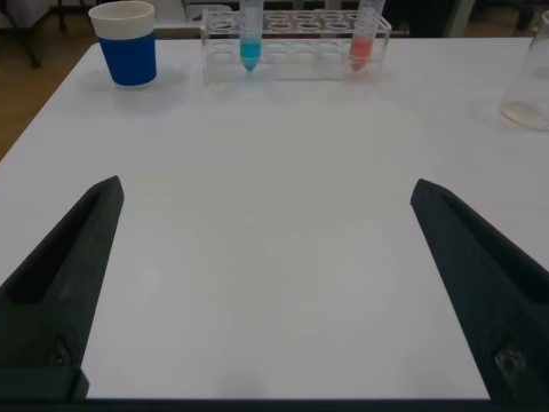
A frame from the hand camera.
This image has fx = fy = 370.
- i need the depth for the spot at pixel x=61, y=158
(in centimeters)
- Approximately 35.7 centimeters.
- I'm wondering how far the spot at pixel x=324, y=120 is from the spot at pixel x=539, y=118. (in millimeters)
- Approximately 230 millimeters.
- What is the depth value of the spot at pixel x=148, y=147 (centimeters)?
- Approximately 38.0 centimeters.
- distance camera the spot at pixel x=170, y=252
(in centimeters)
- Approximately 28.3 centimeters.
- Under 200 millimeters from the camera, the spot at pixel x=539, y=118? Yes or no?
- No.
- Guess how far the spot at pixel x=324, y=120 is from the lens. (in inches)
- Approximately 17.3 inches.
